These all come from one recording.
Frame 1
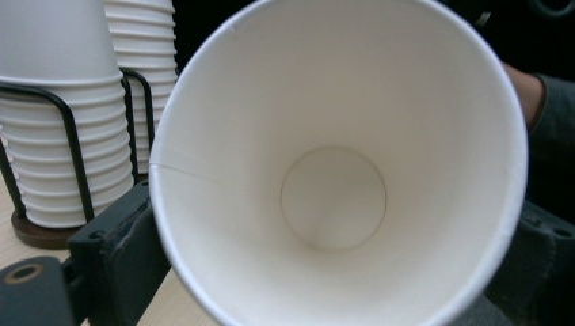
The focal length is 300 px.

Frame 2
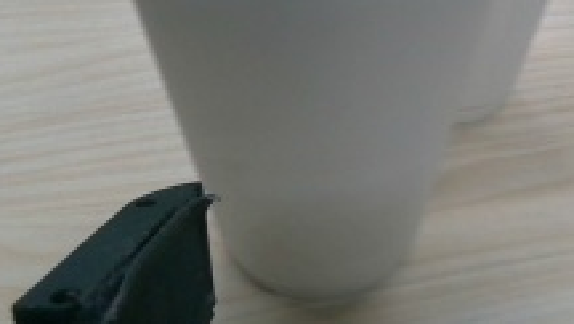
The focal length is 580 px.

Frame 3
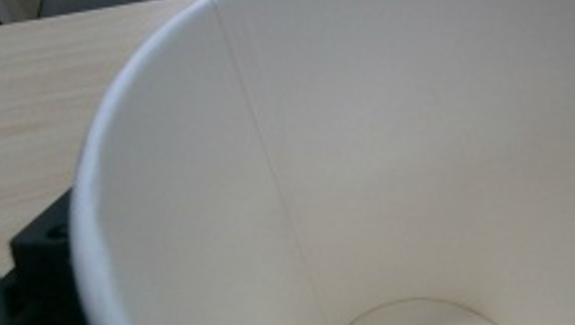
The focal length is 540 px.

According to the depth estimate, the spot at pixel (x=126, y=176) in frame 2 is eight inches from the camera.
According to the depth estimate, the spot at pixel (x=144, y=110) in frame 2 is nine inches from the camera.
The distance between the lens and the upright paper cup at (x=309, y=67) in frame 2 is four inches.
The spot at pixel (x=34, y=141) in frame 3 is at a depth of ten inches.
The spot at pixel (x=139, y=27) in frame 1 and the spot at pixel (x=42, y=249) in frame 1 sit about eight inches from each other.
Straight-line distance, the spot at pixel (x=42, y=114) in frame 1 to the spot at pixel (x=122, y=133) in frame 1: two inches.
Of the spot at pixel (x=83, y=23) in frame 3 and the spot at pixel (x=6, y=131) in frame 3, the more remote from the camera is the spot at pixel (x=83, y=23) in frame 3.
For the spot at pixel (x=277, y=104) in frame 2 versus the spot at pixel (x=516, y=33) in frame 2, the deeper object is the spot at pixel (x=516, y=33) in frame 2.
